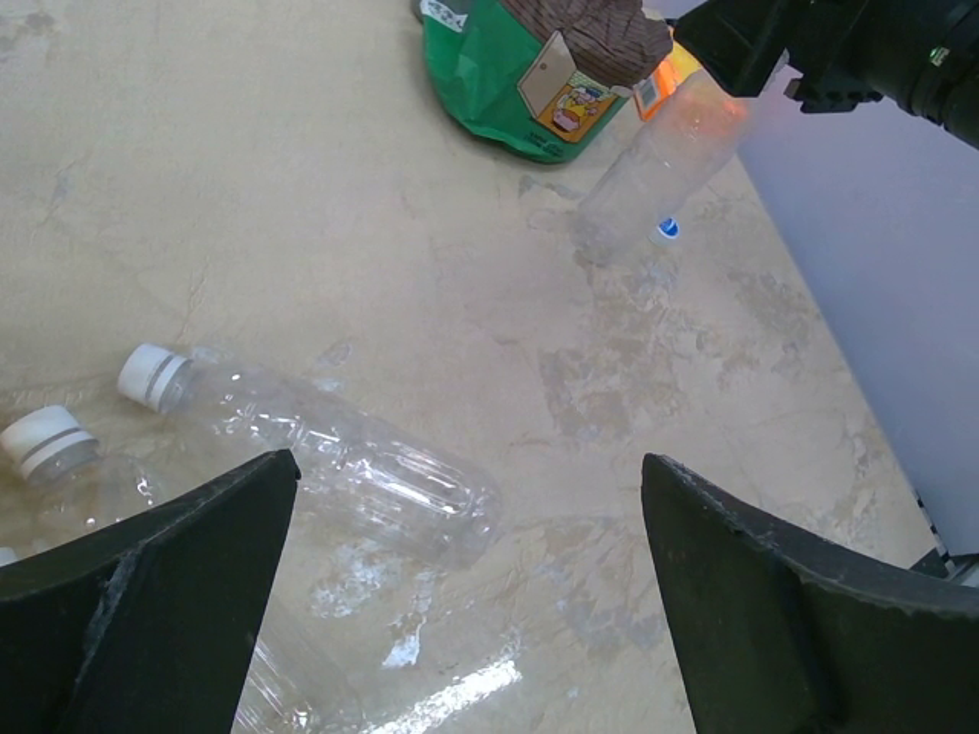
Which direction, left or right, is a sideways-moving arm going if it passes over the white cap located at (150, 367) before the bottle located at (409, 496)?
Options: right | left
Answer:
right
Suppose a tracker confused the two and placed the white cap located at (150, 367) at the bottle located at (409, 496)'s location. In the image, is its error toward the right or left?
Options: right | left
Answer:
right
